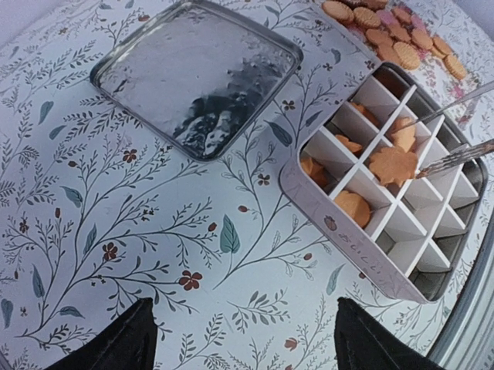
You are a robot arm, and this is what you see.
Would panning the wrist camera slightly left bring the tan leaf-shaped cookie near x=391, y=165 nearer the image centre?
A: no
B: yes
A
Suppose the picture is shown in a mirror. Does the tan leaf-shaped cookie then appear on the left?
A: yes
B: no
A
